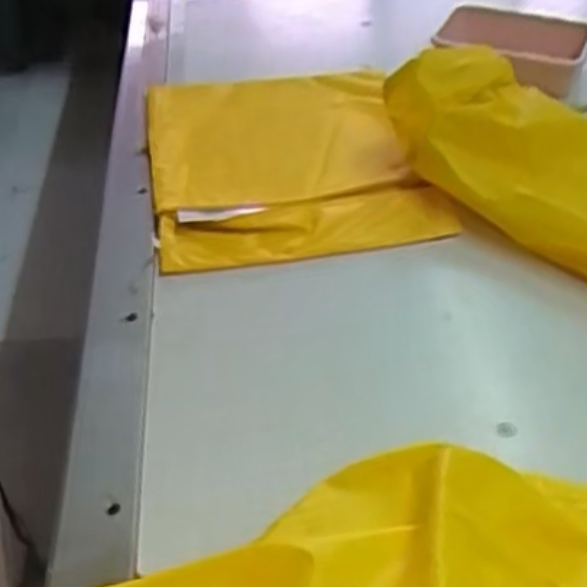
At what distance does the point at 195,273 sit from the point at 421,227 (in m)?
0.20

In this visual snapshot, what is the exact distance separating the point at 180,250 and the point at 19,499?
1.14 metres

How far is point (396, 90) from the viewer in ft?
2.75

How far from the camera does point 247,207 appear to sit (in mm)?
815

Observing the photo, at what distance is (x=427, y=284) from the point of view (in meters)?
0.74

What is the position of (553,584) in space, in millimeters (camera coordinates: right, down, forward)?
(118, 133, 396)

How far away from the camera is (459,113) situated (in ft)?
2.64

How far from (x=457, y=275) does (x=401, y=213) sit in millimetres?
91

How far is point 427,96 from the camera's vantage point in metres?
0.84

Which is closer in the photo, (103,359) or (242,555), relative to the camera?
(242,555)

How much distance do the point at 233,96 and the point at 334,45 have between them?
286mm

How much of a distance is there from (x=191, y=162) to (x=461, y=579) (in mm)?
619

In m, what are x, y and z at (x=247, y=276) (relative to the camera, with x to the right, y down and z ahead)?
(-0.038, -0.014, 0.764)

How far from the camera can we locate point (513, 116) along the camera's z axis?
0.83 metres

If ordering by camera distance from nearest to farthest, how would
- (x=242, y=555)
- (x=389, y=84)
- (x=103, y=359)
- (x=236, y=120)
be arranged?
1. (x=242, y=555)
2. (x=103, y=359)
3. (x=389, y=84)
4. (x=236, y=120)

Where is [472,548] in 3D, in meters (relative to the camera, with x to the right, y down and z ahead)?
(0.074, 0.106, 0.363)

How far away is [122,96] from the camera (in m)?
1.09

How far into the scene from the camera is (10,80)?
8.137 ft

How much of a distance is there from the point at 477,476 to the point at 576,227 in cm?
41.5

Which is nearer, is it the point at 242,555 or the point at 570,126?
the point at 242,555

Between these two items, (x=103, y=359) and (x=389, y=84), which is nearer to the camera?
(x=103, y=359)

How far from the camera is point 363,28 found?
1.22 metres

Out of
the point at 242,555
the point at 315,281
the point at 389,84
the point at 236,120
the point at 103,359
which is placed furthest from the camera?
the point at 236,120
